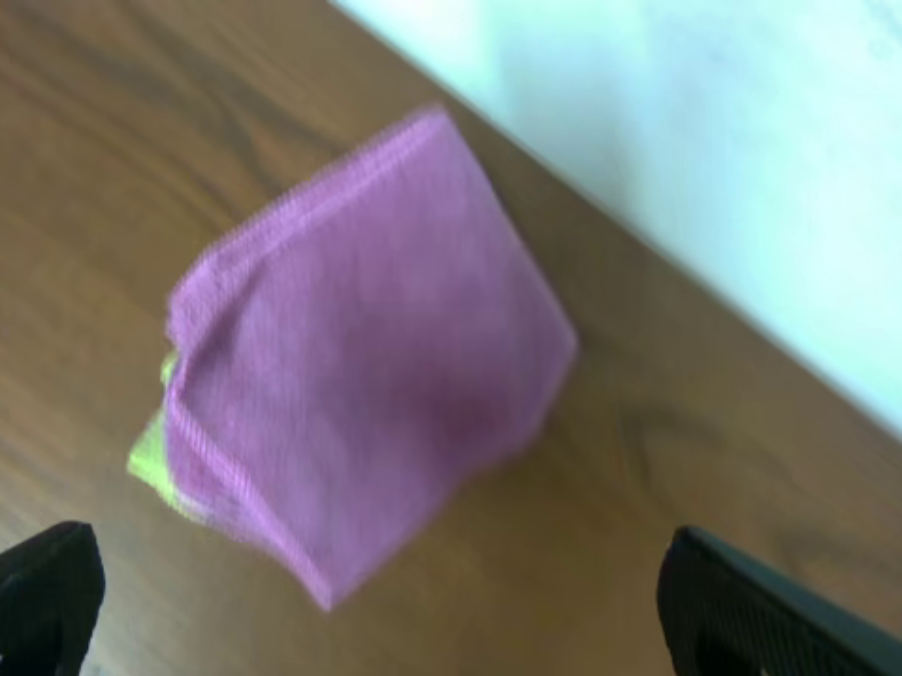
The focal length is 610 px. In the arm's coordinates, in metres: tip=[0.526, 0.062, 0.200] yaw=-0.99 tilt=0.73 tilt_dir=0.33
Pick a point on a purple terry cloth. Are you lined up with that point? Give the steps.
Purple terry cloth: at (373, 338)
Where the gripper would land, going straight down: (292, 522)
Offset right in the picture: about 0.024 m
Offset up in the picture: about 0.063 m
Picture right, in the arm's axes = (cos(yaw), sin(yaw)) = (cos(-0.99), sin(-0.99)) = (0.549, -0.836)
Picture up, in the arm's axes = (-sin(yaw), cos(yaw)) = (0.836, 0.549)
Move = offset right * picture right + offset up * picture up = 0.024 * (0.549, -0.836) + 0.063 * (0.836, 0.549) = (0.066, 0.015) m
New position = tip + move = (0.526, 0.062) + (0.066, 0.015) = (0.592, 0.077) m
Length of the move = sqrt(0.066^2 + 0.015^2) = 0.068 m
Lined up (within 0.02 m)? 0.068 >= 0.02, so no
